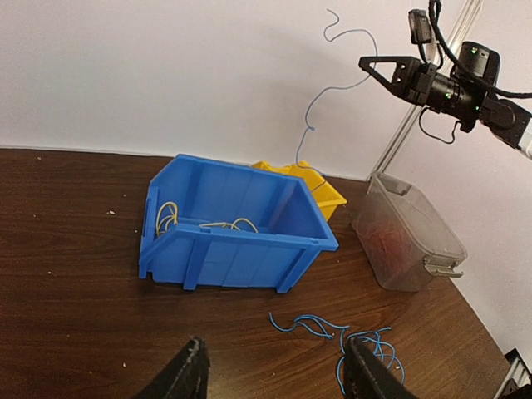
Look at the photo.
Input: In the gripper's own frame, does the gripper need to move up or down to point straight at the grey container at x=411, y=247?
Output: Down.
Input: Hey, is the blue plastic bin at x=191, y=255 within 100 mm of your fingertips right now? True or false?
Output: False.
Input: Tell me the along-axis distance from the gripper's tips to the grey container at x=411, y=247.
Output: 299 mm.
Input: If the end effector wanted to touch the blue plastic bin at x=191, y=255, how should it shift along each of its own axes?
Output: Left: 94 mm, down: 85 mm and forward: 188 mm.
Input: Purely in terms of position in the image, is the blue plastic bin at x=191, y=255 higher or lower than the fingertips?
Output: Higher.
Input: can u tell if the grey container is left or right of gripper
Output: Right.
